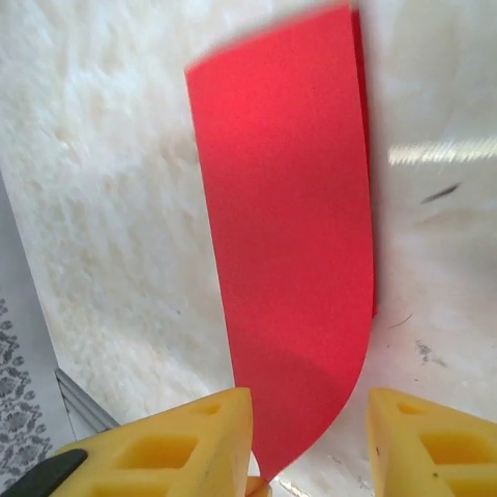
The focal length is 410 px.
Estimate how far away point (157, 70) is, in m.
0.21
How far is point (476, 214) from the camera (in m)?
0.11
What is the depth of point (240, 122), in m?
0.17
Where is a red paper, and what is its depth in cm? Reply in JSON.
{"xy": [279, 109], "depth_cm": 15.3}
